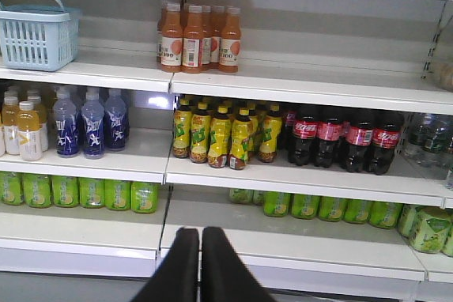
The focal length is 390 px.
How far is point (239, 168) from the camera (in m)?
1.305
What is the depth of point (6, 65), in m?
1.102
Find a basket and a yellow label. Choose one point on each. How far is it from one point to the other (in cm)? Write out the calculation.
Basket: pixel (37, 35), depth ≈ 106.1 cm
Yellow label: pixel (273, 123), depth ≈ 131.6 cm
Offset across the image ≈ 71.7 cm
Depth offset = 131.6 - 106.1 = 25.5 cm
Total distance = sqrt(offset across the image^2 + depth offset^2) = sqrt(71.7^2 + 25.5^2) = 76.1 cm
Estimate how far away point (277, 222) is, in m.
1.488
